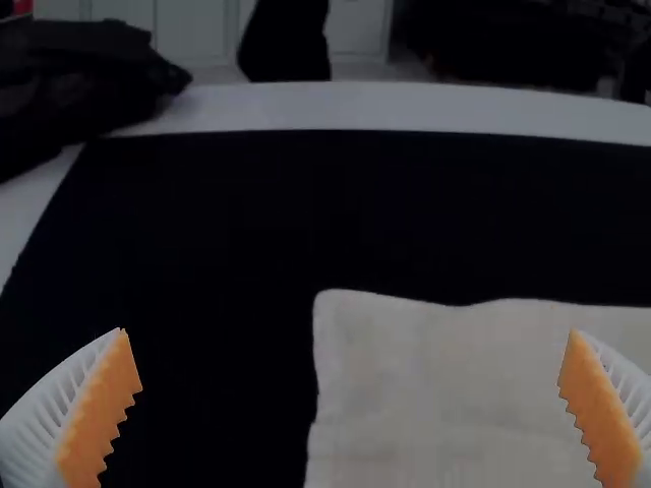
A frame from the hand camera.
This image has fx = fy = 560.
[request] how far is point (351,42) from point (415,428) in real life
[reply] Around 328.8cm
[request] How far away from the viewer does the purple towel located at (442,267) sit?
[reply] Not in frame
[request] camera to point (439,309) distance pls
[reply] Around 48.6cm
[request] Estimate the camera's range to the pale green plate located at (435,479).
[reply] Pale green plate not found
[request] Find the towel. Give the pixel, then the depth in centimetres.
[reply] (437,398), 40.4cm
